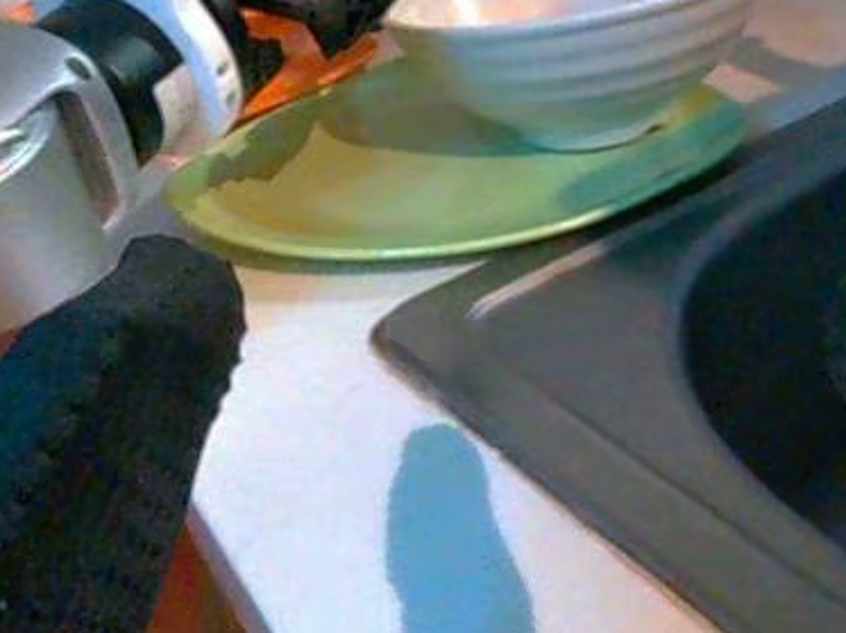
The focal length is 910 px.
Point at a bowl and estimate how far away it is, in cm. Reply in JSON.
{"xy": [586, 28], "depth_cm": 30.2}
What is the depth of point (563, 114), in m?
0.342
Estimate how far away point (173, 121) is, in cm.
25.8
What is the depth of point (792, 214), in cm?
33.3
